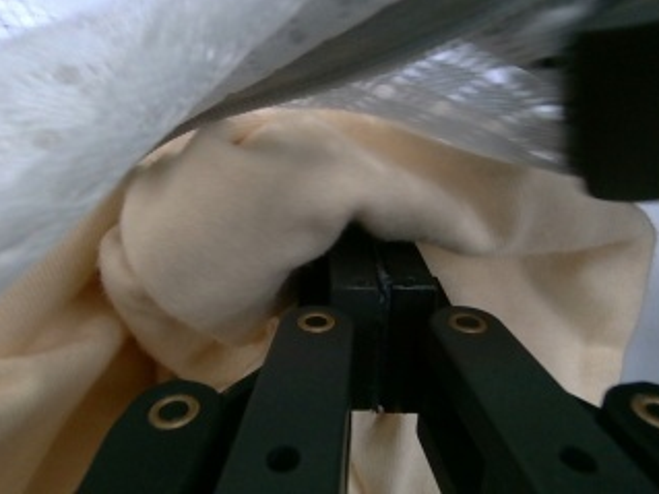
what is distance of the point at (366, 325) to the camera 8.1 cm.
i need the depth for the point at (273, 430) 5.3 cm.
For this image, is the camera closer to the point at (327, 373) or not, when compared with the point at (368, 261)? Yes.
Quick one: depth of the point at (139, 356)? 12.4 cm.
Find the depth of the point at (250, 244). 8.9 cm.
What depth would a depth sensor at the camera report for the point at (329, 375)? 6.2 cm.
